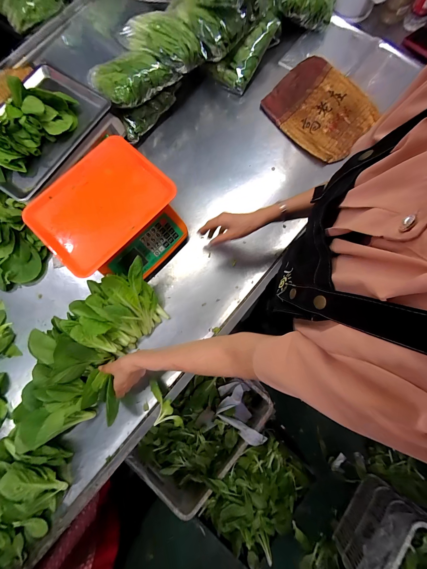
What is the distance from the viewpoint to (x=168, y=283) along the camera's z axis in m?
0.597

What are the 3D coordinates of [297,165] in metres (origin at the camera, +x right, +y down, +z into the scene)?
(0.239, -0.338, 0.645)

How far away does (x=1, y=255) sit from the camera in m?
0.577

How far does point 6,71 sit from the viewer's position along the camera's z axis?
2.289 ft

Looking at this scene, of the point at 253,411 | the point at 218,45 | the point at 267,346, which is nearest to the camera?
the point at 267,346

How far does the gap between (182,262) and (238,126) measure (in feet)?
1.544

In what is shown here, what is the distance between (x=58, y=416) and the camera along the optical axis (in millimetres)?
480

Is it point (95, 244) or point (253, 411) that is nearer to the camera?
point (95, 244)

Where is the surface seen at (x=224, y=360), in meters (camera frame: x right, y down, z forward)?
(0.018, 0.130, 0.387)

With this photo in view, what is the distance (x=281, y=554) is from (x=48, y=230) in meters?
1.852

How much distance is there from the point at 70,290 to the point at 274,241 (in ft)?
1.846

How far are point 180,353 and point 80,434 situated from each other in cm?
35.9

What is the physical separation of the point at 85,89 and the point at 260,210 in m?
0.561

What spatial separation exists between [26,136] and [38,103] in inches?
3.22

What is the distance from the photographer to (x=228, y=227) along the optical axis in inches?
19.49

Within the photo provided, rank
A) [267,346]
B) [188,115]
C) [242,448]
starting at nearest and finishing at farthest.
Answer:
[267,346], [188,115], [242,448]

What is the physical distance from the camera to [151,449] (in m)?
1.024

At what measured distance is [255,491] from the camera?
95.1 centimetres

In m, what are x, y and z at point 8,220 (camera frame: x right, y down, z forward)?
(-0.516, -0.162, 0.569)

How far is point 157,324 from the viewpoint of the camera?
575mm

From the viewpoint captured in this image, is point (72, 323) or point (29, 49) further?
point (29, 49)

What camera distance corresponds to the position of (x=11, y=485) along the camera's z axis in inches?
17.84

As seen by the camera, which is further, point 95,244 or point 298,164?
point 298,164
